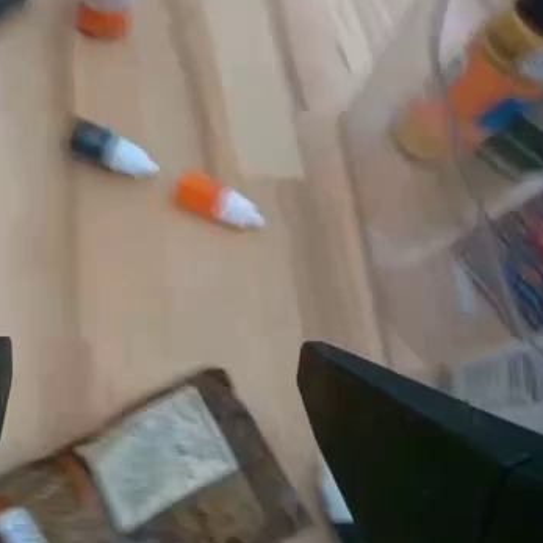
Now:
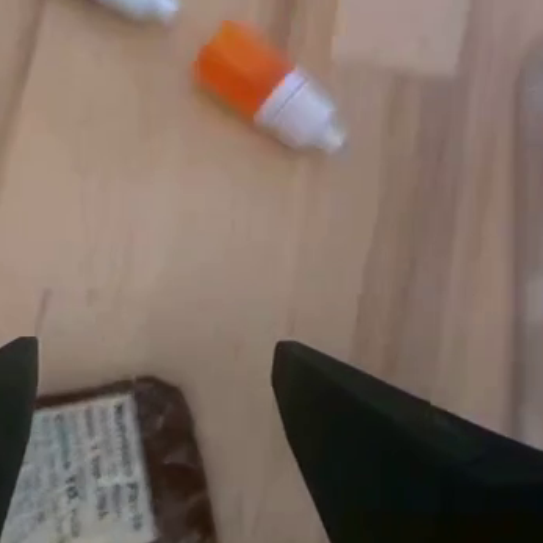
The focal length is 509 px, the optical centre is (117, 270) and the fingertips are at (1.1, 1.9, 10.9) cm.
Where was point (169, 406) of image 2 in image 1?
[223, 388]
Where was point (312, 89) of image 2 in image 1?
[241, 195]
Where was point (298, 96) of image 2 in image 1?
[235, 200]
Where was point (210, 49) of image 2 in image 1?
[183, 184]
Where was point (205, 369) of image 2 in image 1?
[233, 359]
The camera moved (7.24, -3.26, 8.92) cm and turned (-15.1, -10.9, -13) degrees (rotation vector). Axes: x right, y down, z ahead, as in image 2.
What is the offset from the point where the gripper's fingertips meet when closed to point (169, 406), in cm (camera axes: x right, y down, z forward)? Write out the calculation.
Match in image 1: (223, 388)
Lens distortion: small
Corrected for the turn = (223, 388) rotated by (15.1, 10.9, 13) degrees = (308, 288)
Disparity in x = 308 - 169 = 139 px
Pixels from centre = 308 - 117 = 191 px
Depth = (focal length * move right - pixels from centre * move ahead) / disparity = (509 * 7.24 - 191 * 8.92) / 139 = (3685.16 - 1703.72) / 139 = 1981.44 / 139 = 14.3 cm
Right of the camera = (x - centre x) * depth / focal length = (169 - 117) * 14.3 / 509 = 1.5 cm
Down from the camera = (y - centre y) * depth / focal length = (406 - 270) * 14.3 / 509 = 3.8 cm
From the fingertips = (right, down, depth) - fingertips = (1.5, 3.8, 14.3) - (1.1, 1.9, 10.9) = (0.4, 1.9, 3.4) cm
Between the fingers? no
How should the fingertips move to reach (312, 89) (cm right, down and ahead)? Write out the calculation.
Match in image 1: (241, 195)
Lens distortion: small
Corrected for the turn = (241, 195) rotated by (15.1, 10.9, 13) degrees = (396, 86)
Disparity in x = 396 - 312 = 84 px
Pixels from centre = 396 - 117 = 279 px
Depth = (focal length * move right - pixels from centre * move ahead) / disparity = (509 * 7.24 - 279 * 8.92) / 84 = (3685.16 - 2488.68) / 84 = 1196.48 / 84 = 14.2 cm
Right of the camera = (x - centre x) * depth / focal length = (312 - 117) * 14.2 / 509 = 5.4 cm
Down from the camera = (y - centre y) * depth / focal length = (89 - 270) * 14.2 / 509 = -5.0 cm
From the fingertips = (right, down, depth) - fingertips = (5.4, -5.0, 14.2) - (1.1, 1.9, 10.9) = (4.3, -6.9, 3.3) cm
Between the fingers? no
